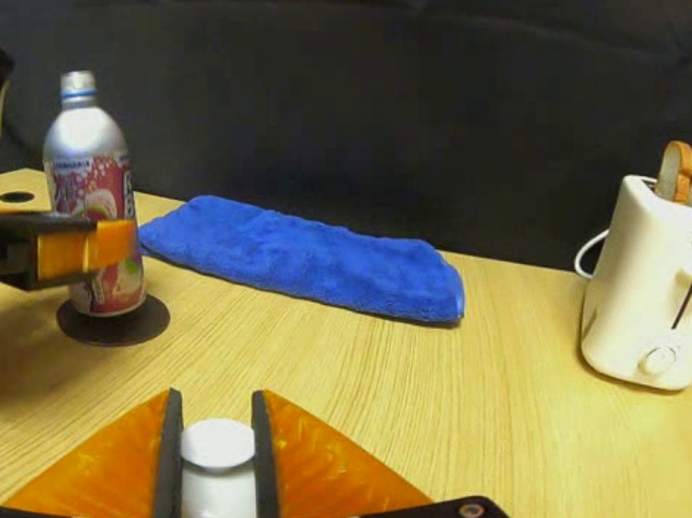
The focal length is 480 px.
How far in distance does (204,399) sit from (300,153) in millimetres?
404

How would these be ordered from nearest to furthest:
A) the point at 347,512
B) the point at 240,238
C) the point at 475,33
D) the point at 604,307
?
the point at 347,512
the point at 604,307
the point at 475,33
the point at 240,238

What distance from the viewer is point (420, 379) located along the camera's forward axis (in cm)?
37.2

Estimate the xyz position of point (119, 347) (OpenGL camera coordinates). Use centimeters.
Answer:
(-17.4, -8.5, -33.7)

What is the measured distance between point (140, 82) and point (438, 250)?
0.51 meters

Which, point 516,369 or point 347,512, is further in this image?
point 516,369

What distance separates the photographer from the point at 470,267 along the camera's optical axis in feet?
1.99

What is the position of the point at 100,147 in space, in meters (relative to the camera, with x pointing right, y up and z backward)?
(-0.161, 0.083, -0.271)

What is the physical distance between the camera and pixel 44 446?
21.7cm

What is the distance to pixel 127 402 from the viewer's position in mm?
279

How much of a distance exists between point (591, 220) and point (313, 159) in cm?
37.9

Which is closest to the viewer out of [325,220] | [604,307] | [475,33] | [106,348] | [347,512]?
[347,512]

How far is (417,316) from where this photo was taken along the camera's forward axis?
0.46 m

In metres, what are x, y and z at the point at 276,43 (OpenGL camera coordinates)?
(-0.075, 0.308, -0.530)

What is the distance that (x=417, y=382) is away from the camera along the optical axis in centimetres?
36.8

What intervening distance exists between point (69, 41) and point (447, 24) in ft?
1.97

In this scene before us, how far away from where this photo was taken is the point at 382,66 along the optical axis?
51.5 centimetres

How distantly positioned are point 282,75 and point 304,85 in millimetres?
34

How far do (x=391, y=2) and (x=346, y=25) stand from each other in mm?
67

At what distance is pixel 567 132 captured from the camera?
0.49 meters

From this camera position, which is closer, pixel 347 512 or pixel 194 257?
pixel 347 512

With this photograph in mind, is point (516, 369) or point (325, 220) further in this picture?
point (325, 220)

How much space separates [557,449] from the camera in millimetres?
289
